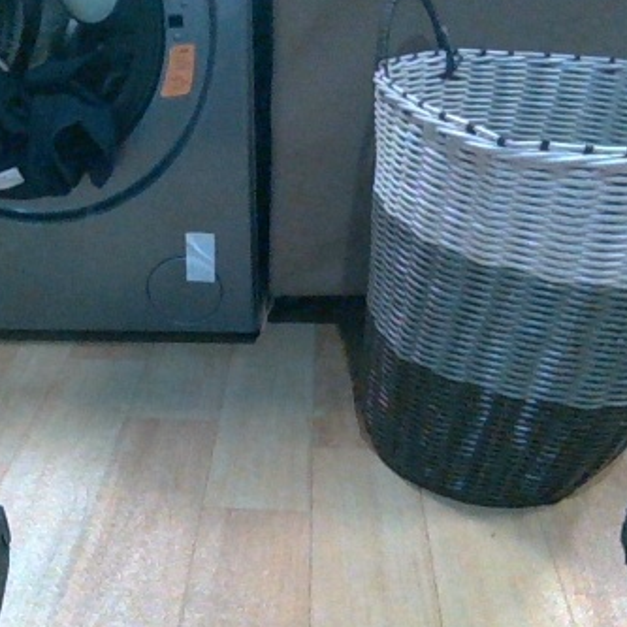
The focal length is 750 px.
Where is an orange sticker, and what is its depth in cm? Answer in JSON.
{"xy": [183, 57], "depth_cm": 94.8}
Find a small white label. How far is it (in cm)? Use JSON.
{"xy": [200, 241], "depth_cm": 109.3}
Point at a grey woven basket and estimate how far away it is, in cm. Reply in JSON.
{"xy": [577, 208], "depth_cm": 65.8}
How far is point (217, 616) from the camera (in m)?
0.750
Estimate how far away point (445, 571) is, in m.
0.798
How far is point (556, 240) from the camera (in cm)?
68.0
